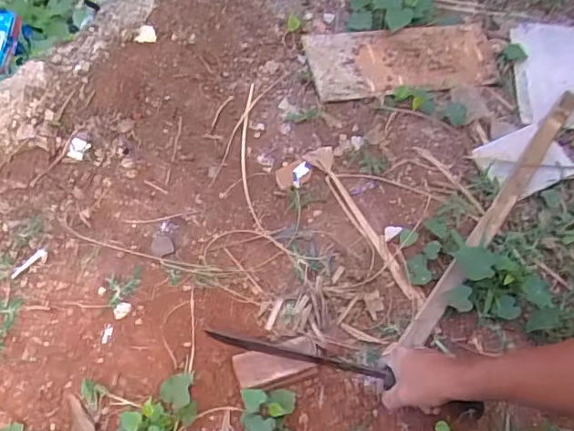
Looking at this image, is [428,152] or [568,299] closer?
[568,299]

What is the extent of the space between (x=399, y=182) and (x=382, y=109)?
14.9cm

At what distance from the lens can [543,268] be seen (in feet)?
3.01

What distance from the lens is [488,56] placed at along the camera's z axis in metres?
1.15

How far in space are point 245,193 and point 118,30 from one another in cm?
38.9

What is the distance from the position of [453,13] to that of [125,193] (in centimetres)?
78.6

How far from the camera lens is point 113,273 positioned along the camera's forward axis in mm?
841

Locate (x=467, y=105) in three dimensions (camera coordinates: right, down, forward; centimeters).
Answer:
(34.5, -21.0, 107.7)

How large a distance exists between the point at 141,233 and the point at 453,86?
65.3cm

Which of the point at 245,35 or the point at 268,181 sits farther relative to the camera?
the point at 245,35

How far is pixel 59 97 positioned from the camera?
0.94 m

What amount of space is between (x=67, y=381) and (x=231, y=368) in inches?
8.90

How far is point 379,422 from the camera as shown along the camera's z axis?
769 millimetres

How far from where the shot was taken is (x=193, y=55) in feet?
3.33

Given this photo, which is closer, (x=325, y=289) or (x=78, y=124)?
(x=325, y=289)

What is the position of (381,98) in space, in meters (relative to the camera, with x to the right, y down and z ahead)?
(0.174, -0.215, 1.033)

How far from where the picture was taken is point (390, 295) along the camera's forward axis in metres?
0.86

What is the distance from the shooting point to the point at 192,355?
2.597 feet

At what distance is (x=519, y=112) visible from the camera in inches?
42.54

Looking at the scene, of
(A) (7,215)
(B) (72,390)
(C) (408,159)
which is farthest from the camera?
(C) (408,159)

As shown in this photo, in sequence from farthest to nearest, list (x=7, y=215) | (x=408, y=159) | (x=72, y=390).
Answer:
(x=408, y=159) > (x=7, y=215) > (x=72, y=390)

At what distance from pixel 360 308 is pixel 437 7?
2.318 ft

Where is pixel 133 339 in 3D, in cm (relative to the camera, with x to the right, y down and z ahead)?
(-21.9, 17.6, 80.5)
